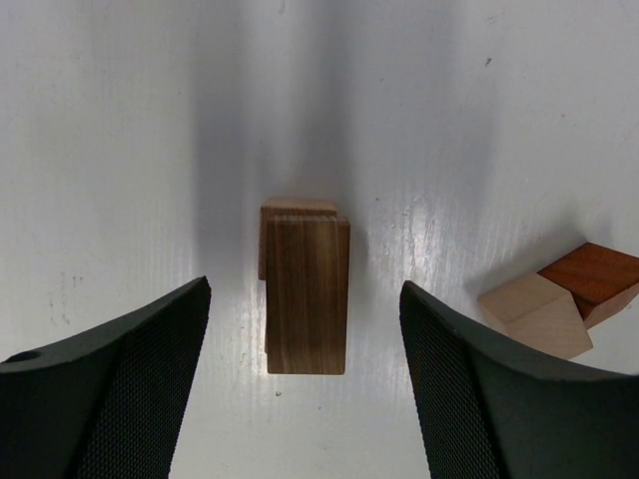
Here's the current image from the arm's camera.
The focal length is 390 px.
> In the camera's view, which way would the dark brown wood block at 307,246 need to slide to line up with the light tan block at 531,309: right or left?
right
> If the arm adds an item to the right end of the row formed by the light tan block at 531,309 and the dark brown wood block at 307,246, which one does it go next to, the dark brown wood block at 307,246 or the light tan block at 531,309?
the light tan block
